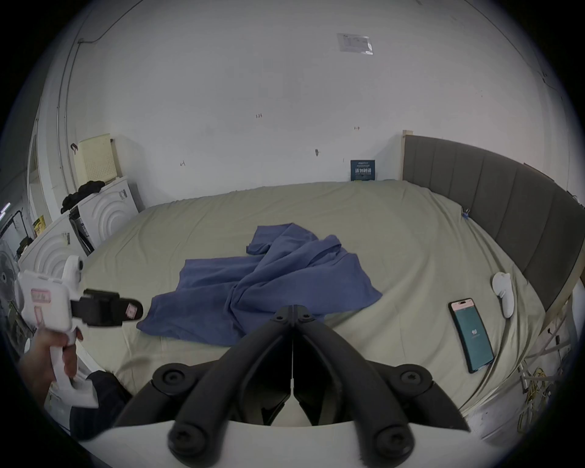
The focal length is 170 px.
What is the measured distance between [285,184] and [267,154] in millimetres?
239

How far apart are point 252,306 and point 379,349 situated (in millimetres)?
223

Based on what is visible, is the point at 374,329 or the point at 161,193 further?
the point at 161,193

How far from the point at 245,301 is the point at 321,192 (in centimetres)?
70.1

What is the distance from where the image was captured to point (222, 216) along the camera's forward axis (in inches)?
28.44

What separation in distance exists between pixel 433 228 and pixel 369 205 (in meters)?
0.27

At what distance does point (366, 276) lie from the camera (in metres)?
0.33

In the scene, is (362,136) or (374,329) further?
(362,136)

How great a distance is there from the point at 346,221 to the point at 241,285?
40.5cm

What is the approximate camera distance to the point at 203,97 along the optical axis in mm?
820

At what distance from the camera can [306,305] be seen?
278mm

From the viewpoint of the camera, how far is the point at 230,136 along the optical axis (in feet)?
3.20

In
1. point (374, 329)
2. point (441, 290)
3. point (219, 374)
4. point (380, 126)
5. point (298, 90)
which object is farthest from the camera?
point (380, 126)

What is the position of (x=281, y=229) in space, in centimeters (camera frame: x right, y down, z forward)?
(-3.5, -1.4, 55.0)

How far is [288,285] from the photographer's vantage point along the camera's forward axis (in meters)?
0.29

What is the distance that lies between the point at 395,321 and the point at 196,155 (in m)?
1.38

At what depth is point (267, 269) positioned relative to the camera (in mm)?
323

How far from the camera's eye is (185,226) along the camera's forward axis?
2.256 ft

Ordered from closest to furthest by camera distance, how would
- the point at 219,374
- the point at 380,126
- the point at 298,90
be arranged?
the point at 219,374, the point at 298,90, the point at 380,126

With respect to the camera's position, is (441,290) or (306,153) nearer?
(441,290)

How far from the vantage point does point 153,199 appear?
1.22m

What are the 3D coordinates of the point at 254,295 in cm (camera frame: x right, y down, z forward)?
(-6.3, 10.1, 26.9)

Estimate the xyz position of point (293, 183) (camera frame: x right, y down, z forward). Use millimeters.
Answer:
(4, -343, 1140)
